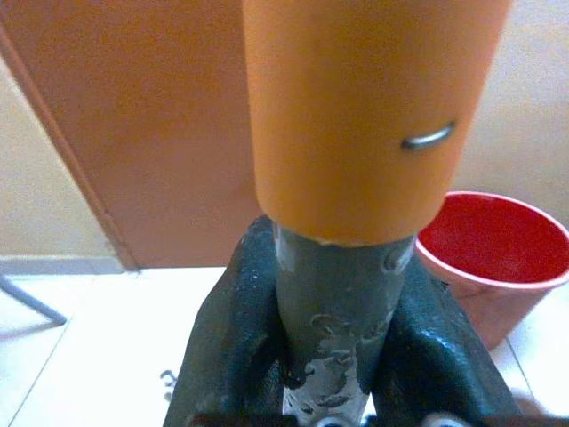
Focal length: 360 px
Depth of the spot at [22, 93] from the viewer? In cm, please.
Maybe 81.2 centimetres.
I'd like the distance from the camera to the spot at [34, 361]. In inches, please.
It's about 35.3 inches away.
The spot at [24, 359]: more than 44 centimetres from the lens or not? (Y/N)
Y
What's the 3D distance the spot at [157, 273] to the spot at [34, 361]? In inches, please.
It comes to 14.0 inches.
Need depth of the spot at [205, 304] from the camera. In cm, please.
Its depth is about 6.4 centimetres.
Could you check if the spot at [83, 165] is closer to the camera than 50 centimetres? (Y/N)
N
